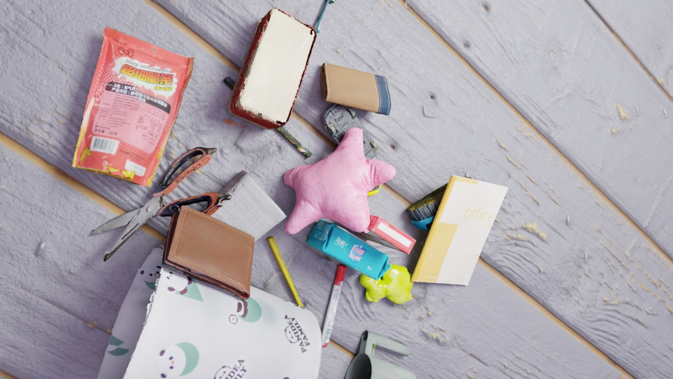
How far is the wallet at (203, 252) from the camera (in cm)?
64.1
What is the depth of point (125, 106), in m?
0.66
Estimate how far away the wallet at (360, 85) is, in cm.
80.3
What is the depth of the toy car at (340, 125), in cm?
82.2
